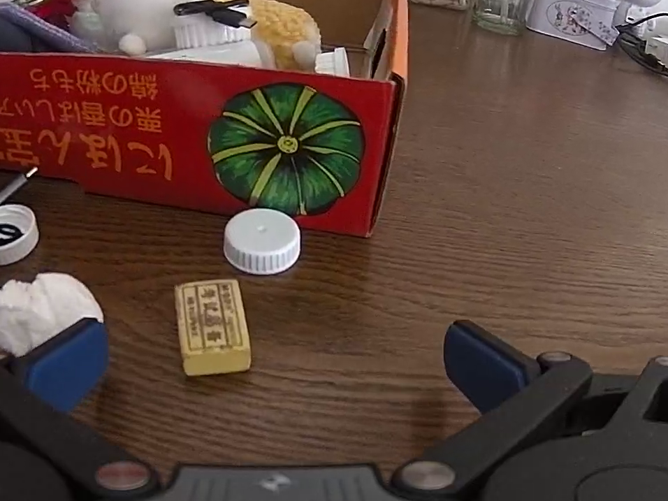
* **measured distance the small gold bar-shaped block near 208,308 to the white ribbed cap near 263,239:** 0.042 metres
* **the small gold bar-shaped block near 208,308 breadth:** 0.021 metres
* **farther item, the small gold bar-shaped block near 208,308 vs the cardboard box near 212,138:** the cardboard box
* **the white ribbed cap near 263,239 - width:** 0.029 metres
